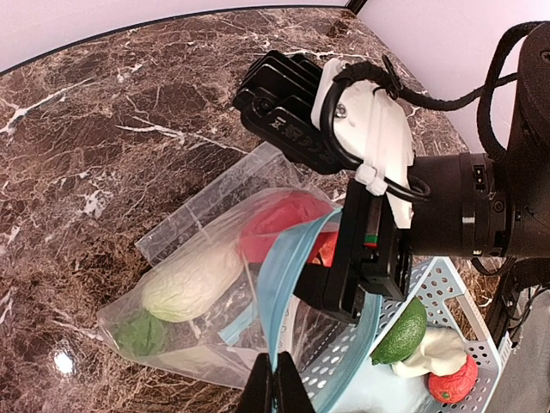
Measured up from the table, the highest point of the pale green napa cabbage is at six centimetres.
